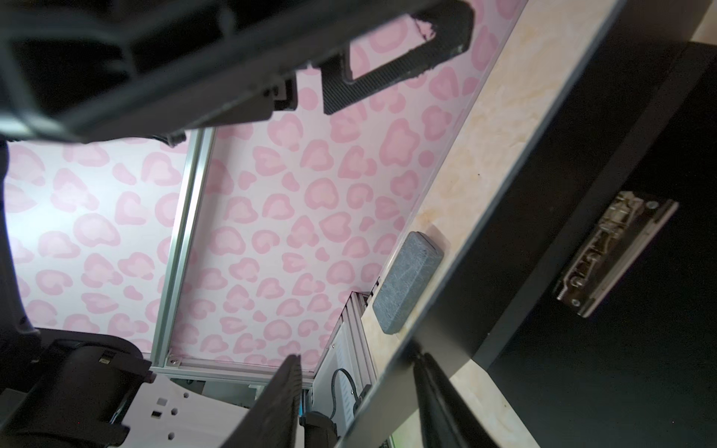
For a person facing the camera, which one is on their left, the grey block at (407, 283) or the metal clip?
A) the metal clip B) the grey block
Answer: A
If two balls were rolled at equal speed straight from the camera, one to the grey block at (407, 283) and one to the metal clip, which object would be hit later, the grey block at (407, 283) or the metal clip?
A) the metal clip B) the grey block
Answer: B
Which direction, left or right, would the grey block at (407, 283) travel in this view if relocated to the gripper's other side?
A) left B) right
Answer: A
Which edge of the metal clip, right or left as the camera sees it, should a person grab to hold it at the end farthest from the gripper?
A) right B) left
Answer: A
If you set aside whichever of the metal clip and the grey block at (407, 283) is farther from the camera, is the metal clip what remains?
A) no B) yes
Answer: B
